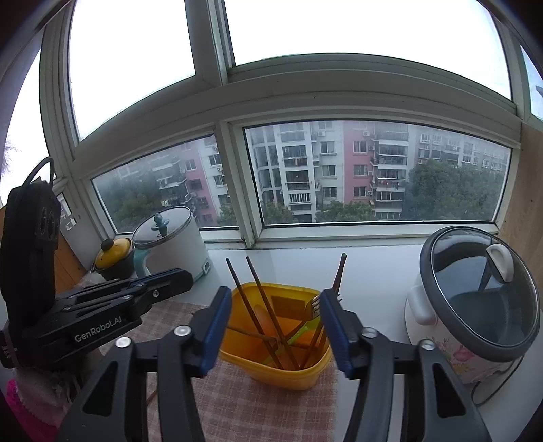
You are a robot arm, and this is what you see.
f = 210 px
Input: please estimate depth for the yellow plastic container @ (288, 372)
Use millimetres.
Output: 171 millimetres
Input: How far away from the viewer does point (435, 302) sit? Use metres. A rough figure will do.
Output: 0.19 metres
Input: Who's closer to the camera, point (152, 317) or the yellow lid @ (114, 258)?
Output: point (152, 317)
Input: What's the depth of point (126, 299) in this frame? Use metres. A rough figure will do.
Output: 0.10 metres
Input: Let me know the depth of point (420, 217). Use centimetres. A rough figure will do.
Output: 50 centimetres
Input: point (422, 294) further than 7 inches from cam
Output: yes
